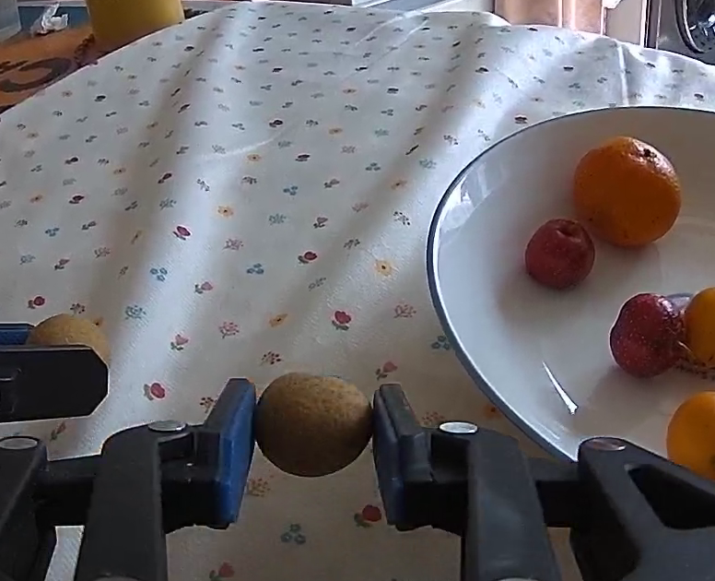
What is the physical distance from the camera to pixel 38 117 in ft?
1.335

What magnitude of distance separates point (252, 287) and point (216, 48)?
0.851 feet

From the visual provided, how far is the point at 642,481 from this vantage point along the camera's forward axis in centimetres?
8.3

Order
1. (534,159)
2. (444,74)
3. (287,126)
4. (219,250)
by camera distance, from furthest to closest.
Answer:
(444,74) > (287,126) > (219,250) > (534,159)

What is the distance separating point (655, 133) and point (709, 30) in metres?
1.752

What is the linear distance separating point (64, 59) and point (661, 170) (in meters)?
0.484

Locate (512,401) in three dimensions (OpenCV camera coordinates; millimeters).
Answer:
(40, 29, 173)

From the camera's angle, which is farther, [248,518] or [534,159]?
[534,159]

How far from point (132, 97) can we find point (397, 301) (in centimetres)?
26.7

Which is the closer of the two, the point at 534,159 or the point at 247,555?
the point at 247,555

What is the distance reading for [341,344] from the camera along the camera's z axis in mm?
242

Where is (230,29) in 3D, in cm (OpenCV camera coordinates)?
(-9.6, -19.8, 49.2)

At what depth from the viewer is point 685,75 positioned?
39.8 centimetres

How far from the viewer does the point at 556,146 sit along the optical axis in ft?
0.891

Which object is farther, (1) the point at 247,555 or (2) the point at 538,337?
(2) the point at 538,337

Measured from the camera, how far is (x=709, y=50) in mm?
1684

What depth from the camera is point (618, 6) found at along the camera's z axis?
136.4cm

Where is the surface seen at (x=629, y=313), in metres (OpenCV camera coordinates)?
(0.086, 0.008, 0.207)

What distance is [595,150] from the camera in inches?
10.12

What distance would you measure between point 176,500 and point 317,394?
0.134ft

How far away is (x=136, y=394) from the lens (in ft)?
0.737

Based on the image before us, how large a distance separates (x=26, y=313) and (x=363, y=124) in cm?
20.3

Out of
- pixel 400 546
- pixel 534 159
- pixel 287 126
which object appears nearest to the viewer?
pixel 400 546
